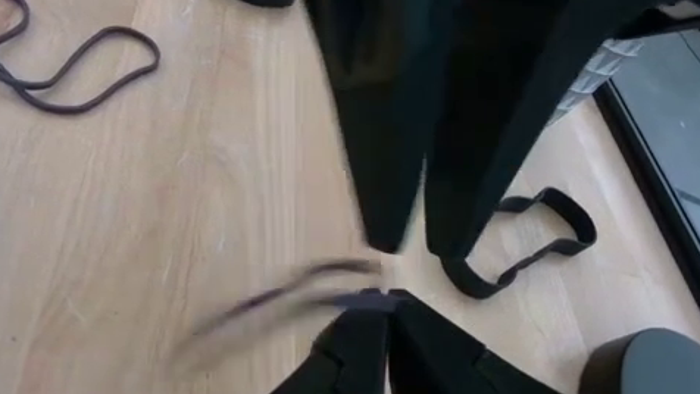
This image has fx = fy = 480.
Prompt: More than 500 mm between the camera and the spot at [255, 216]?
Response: No.

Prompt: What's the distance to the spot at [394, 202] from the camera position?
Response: Approximately 9.6 cm.

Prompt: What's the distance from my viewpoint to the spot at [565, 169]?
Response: It's 39.8 cm away.

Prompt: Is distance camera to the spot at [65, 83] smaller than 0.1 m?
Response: No.

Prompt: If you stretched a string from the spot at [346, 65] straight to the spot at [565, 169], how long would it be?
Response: Roughly 34.5 cm in a straight line.

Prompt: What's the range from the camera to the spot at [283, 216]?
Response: 22.8 cm from the camera.

